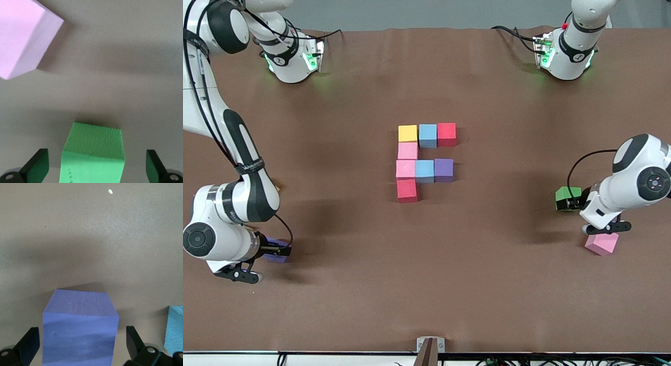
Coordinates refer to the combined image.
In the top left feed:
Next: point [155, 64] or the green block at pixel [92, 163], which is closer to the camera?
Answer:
The green block at pixel [92, 163]
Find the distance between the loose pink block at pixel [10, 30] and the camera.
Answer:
About 0.13 m
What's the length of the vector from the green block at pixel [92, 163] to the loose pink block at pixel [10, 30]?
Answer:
About 0.13 m
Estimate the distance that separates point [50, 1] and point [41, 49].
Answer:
About 0.05 m
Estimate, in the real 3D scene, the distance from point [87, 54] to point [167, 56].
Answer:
About 0.09 m
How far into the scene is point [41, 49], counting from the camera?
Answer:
About 0.17 m
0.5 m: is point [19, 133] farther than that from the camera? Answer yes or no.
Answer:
No
